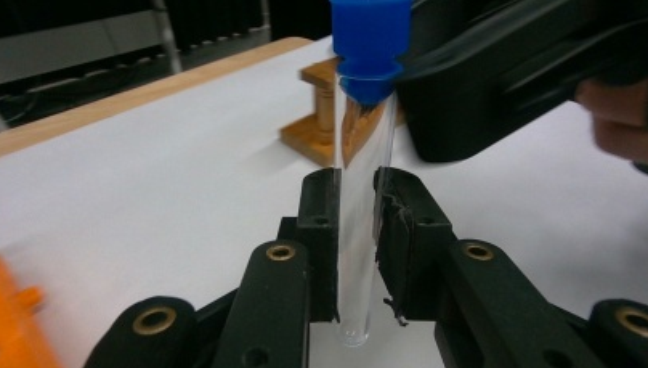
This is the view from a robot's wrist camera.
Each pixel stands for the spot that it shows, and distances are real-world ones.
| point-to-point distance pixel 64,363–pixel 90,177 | 6.9 in |
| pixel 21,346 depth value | 5.9 in |
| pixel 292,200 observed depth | 11.5 in |
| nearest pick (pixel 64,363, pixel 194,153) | pixel 64,363 |
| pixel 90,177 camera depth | 12.2 in |
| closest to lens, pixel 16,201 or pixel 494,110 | pixel 494,110 |
